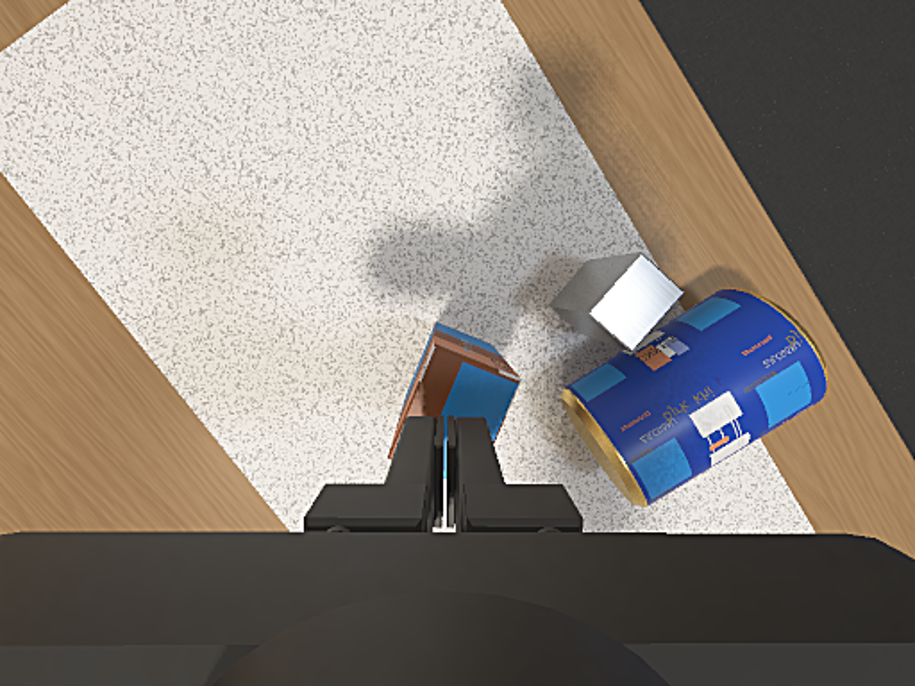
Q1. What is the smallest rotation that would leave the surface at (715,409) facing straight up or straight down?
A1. 7 deg

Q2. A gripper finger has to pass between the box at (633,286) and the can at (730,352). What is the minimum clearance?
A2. 1.2 centimeters

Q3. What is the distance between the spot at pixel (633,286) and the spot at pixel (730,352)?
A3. 5.9 centimeters

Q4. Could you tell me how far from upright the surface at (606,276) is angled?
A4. 0 deg

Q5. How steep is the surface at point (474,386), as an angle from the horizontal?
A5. 0 deg

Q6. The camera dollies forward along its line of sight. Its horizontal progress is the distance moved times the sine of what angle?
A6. 8 deg

